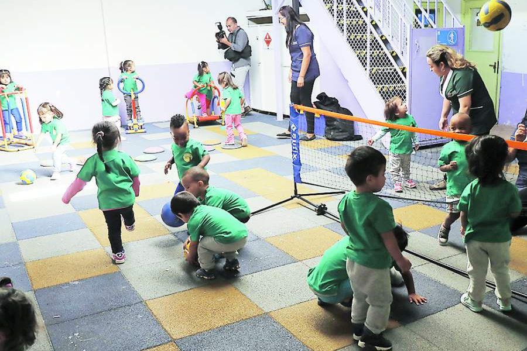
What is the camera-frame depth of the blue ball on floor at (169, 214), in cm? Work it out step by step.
Edge pixels: (164, 204), (180, 226)
Physical size across the view ≈ 28.0 cm
Size in the image = √((180 - 164)² + (226 - 204)²) = 27 px
Focal length ≈ 540 px
Depth = focal length · physical size / size in the image = 540 · 28.0 / 27 = 560.0 cm
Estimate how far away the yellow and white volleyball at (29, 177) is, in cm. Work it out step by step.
Edge pixels: (19, 177), (36, 177)
Physical size across the view ≈ 25.1 cm
Size in the image = 36 - 19 = 17 px
Depth = focal length · physical size / size in the image = 540 · 25.1 / 17 = 797.3 cm
